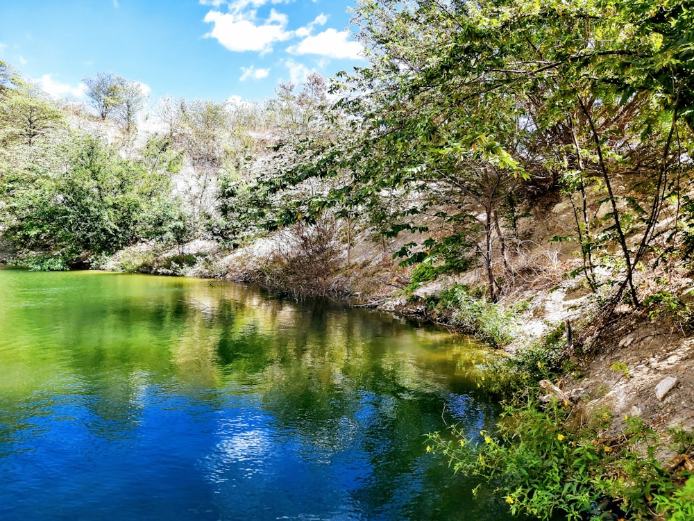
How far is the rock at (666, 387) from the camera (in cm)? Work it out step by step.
Endpoints: (676, 377), (657, 399)
True size ≈ 32.0 cm
Size in pixels = √((676 − 657)² + (399 − 377)²) = 29 px
Focal length ≈ 430 px
Depth = focal length × true size ÷ size in pixels = 430 × 32.0 ÷ 29 = 474.5 cm
